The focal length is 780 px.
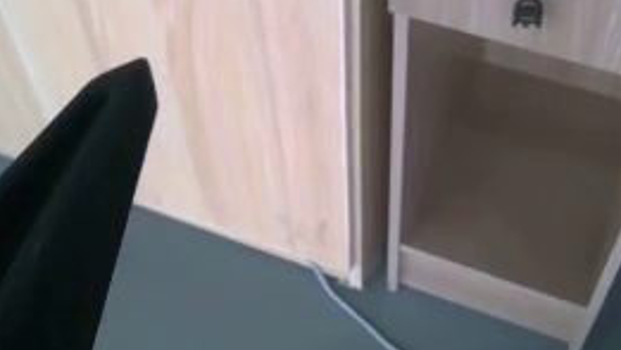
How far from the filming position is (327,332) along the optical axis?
1.082m

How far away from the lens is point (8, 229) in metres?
0.099

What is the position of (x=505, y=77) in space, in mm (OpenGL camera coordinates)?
(298, 147, -1151)

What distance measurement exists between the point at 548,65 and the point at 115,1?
2.075 feet

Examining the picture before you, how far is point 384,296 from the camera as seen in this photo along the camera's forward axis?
3.634ft

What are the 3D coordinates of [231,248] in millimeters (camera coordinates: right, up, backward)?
(-106, -103, -1157)

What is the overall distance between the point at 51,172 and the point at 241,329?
3.290ft

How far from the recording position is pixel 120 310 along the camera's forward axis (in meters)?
1.107

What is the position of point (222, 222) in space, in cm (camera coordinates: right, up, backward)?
(-11.2, -6.1, -107.7)

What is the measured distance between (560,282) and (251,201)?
0.403 meters

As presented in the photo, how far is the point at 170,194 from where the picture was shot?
3.525 feet

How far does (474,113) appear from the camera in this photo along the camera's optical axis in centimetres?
112.0

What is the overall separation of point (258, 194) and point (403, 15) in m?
0.370

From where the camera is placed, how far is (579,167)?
1.069 m

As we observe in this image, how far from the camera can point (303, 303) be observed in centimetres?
110.5

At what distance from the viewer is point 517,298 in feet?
3.311
